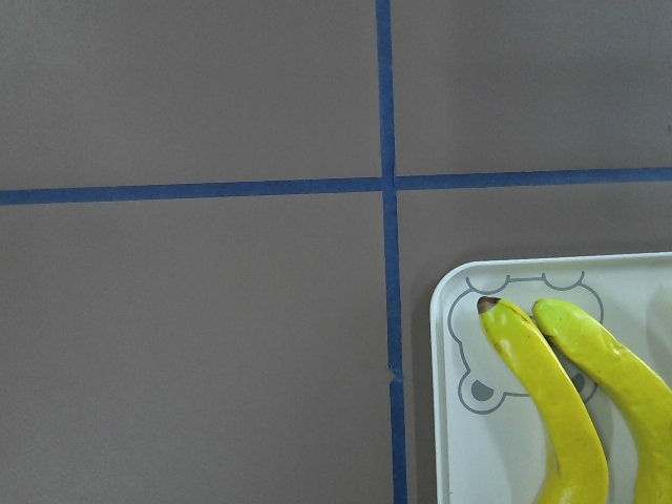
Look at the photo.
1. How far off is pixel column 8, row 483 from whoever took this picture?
33.8 cm.
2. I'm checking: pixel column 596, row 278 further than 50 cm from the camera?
No.
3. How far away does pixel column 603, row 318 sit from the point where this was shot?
35.2 cm.
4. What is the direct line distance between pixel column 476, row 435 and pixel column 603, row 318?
12.4 cm.
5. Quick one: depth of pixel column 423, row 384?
34.9 cm.
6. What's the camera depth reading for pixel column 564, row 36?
34.4 cm.
